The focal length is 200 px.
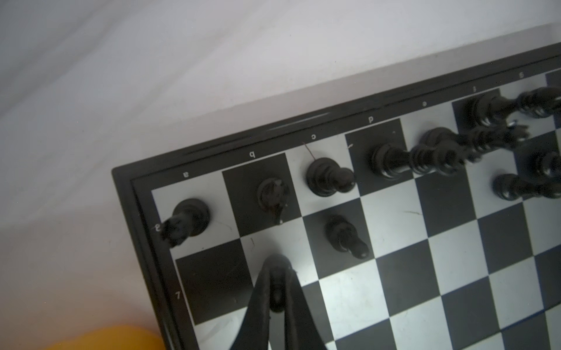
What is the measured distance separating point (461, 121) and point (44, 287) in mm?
265

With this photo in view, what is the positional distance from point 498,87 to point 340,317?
16.5 cm

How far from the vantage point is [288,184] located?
10.9cm

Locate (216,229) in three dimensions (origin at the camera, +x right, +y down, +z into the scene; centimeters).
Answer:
(-3.3, 3.0, 10.5)

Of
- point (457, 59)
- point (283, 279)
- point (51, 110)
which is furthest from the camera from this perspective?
point (457, 59)

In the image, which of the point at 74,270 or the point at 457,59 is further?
the point at 457,59

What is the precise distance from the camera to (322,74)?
0.430ft

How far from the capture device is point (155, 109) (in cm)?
11.9

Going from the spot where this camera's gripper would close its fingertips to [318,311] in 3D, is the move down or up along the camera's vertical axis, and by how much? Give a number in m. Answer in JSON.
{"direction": "down", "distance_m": 0.025}

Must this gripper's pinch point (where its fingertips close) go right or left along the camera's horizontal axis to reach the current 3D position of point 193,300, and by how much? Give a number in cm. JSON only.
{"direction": "left", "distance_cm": 4.4}

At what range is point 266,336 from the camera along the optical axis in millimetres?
63

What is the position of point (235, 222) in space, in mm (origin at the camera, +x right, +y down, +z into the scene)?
(-23, 26, 106)

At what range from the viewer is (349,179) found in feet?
0.26

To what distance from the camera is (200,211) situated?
0.10 metres

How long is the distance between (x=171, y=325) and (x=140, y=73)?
0.13 meters

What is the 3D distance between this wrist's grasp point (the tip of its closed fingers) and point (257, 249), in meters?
0.02

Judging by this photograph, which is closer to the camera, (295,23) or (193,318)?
(193,318)

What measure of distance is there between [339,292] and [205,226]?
83mm

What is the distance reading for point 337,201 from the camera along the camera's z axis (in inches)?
4.43

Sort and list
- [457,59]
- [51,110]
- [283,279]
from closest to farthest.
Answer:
[283,279], [51,110], [457,59]

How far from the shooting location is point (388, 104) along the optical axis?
4.52 inches

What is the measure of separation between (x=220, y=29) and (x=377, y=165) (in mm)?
122

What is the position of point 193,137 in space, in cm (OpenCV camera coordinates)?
(-5.2, -1.9, 12.2)

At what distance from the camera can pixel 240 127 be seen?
0.12m

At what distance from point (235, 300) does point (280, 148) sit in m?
0.08

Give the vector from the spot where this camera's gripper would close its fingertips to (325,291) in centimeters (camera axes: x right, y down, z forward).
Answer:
(2.8, 1.4, 1.9)

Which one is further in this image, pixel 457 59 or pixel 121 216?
pixel 457 59
